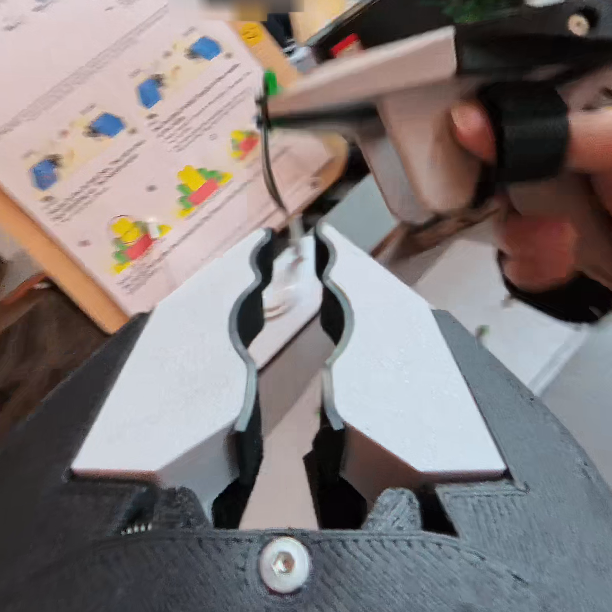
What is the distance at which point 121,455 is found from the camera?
0.07 metres

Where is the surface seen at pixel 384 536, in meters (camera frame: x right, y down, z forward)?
(0.010, 0.028, 0.056)

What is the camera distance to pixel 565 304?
171mm

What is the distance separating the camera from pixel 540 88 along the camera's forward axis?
0.14 m

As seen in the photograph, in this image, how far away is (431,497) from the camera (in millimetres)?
65

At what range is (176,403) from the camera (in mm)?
76

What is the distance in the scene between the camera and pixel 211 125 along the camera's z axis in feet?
1.45

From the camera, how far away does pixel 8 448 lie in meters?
0.07

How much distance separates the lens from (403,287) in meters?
0.10

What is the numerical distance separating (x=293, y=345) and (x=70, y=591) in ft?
1.56

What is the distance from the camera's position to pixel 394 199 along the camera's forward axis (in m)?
0.17

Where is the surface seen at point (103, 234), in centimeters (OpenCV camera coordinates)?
(-20.8, -7.6, 42.6)

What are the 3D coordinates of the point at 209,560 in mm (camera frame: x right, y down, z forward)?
(-12, 30, 53)
